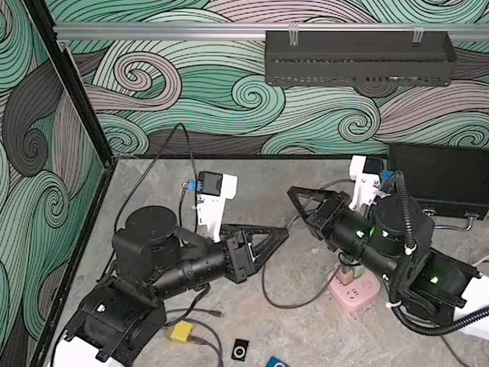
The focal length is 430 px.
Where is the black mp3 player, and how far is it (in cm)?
(240, 351), 87.3 cm
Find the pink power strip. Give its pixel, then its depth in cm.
(355, 296), 93.1 cm
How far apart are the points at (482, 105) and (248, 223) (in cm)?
69.4
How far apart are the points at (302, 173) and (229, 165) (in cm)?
20.5
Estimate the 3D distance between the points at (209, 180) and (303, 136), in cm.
68.6
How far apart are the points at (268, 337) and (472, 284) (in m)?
0.51
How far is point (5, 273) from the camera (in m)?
0.85
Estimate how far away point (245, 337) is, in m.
0.90
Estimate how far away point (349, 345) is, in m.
0.89
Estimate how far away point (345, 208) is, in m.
0.61
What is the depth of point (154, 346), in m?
0.89
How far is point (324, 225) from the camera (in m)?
0.59
